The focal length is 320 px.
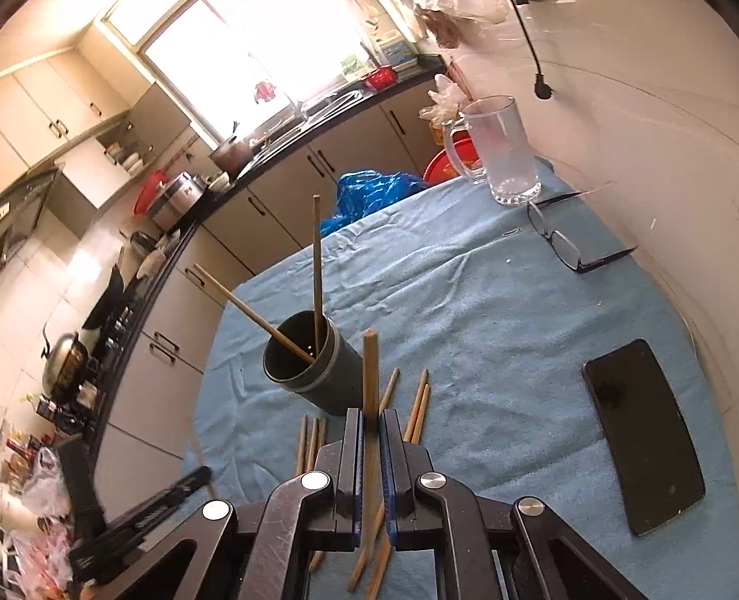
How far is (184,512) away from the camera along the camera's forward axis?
0.34 m

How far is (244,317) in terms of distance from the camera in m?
0.59

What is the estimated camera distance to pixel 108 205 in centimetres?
131.8

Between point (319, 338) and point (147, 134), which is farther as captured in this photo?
point (147, 134)

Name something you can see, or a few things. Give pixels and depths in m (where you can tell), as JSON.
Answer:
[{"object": "black phone", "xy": [641, 433]}, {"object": "holder", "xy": [320, 375], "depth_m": 0.279}, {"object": "glass mug", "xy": [501, 148]}]

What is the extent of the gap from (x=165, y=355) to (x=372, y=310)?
3.396 feet

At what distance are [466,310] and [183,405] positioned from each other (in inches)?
45.03

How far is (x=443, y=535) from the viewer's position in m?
0.06

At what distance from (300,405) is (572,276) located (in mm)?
358

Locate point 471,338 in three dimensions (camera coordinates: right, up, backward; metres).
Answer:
(0.107, -0.039, -0.320)

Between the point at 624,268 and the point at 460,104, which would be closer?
the point at 624,268

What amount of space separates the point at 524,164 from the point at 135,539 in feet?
1.89

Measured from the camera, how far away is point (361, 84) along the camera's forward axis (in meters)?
1.46

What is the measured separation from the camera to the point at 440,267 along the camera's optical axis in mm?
405

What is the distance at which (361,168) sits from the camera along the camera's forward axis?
139.0cm

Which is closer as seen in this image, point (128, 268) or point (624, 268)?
point (624, 268)

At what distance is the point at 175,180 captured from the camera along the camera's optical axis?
1.38 metres

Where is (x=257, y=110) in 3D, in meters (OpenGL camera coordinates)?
(-0.691, 1.216, -1.664)
